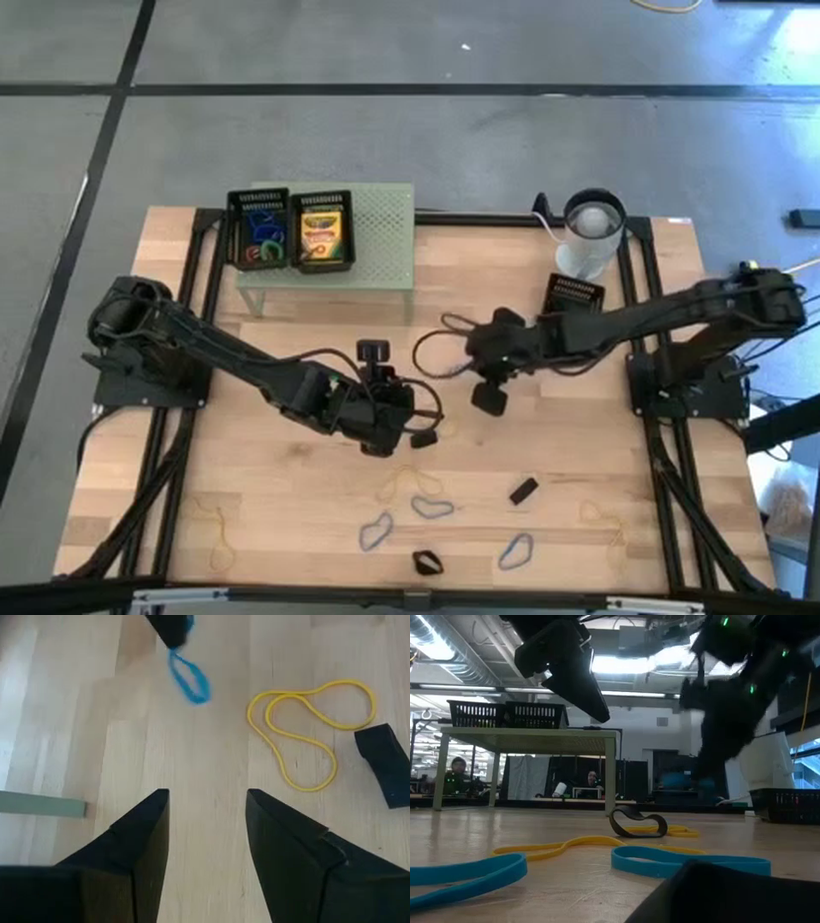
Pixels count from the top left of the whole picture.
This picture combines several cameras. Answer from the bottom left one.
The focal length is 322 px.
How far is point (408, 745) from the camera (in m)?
0.19
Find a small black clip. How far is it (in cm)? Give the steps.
Position in the image: (393, 765)
Endpoints: (376, 777), (408, 760)
Apparent size = √((408 - 376)² + (777 - 760)²) = 36 px
Actual size ≈ 2.0 cm
Depth = focal length · actual size / apparent size = 322 · 2.0 / 36 = 17.9 cm
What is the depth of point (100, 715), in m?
0.32
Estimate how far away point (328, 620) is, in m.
0.24
